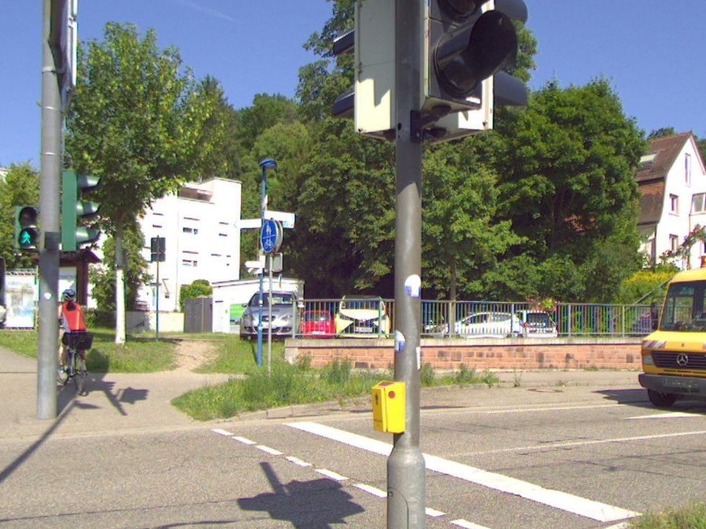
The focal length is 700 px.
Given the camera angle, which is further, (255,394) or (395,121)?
(255,394)

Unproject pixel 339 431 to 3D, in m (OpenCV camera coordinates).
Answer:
(-0.17, 1.99, 8.62)

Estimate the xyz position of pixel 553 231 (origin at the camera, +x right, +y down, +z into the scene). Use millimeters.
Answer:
(11905, -1804, 42973)

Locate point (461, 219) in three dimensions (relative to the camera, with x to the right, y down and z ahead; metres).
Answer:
(3.15, -1.25, 20.86)

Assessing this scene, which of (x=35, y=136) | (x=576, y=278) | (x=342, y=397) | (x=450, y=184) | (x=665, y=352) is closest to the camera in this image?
(x=35, y=136)

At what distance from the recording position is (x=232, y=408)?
401 inches

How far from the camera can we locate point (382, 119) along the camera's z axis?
2.99 metres

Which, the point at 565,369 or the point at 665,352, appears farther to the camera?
the point at 565,369

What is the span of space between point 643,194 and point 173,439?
4188 centimetres

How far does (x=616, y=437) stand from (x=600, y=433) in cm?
26

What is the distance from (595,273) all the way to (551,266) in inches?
82.4

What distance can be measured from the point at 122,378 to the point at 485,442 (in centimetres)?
716

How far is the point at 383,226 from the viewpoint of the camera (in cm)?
283

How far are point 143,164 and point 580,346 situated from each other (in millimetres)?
13989

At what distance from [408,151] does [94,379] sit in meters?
10.6

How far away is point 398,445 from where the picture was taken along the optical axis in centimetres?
779

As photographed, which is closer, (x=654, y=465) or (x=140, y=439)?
(x=654, y=465)

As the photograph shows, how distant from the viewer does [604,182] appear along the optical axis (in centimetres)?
3517

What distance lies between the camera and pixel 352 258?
4288cm

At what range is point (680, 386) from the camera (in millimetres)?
14223

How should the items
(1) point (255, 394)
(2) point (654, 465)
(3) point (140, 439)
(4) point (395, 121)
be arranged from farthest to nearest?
(1) point (255, 394) > (3) point (140, 439) > (2) point (654, 465) > (4) point (395, 121)

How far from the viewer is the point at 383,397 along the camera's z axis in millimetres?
2748

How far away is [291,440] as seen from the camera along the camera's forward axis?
7.90 m
